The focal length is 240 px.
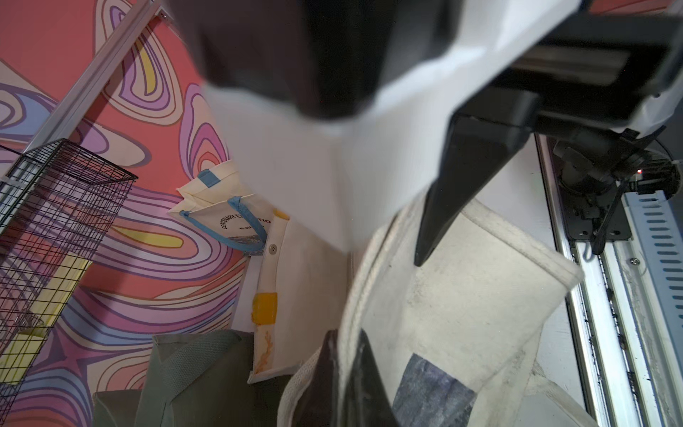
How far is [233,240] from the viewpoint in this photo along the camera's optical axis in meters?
0.63

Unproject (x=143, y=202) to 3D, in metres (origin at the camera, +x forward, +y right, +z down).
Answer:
(0.530, -0.444, -0.016)

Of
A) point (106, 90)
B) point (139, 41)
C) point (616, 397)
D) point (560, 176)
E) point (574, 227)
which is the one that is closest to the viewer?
point (616, 397)

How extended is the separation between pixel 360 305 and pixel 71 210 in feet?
2.01

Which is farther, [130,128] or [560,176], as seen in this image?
[130,128]

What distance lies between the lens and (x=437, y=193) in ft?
0.36

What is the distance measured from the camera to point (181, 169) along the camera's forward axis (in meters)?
0.60

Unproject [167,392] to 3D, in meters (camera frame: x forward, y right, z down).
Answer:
(0.259, -0.191, 0.186)

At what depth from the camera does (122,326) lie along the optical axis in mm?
489

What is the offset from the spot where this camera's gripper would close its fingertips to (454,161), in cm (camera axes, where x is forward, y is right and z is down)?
(0.3, 4.6, -6.9)

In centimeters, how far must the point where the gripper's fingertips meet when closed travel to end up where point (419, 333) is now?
7.3

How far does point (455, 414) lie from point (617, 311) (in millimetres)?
357

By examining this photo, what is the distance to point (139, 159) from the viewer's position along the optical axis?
52.8 cm

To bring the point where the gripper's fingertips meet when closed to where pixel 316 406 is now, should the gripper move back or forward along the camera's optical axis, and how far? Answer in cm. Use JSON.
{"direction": "back", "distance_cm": 3.5}

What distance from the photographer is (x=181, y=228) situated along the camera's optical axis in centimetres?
59.6

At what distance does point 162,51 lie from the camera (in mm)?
574

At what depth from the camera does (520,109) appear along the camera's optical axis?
79mm

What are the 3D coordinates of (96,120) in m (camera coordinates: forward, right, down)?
(0.469, -0.486, -0.165)

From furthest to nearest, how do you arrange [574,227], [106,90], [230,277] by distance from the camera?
[230,277] → [106,90] → [574,227]

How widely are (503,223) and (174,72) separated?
30.06 inches

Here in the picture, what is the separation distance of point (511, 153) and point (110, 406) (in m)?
0.49

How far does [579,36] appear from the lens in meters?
0.07

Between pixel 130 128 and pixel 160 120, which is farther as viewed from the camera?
pixel 160 120

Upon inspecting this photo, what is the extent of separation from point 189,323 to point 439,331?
661 mm

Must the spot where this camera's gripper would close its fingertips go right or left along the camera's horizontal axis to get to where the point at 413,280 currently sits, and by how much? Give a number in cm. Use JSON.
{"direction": "right", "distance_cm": 4.2}

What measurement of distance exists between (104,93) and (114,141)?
0.293 feet
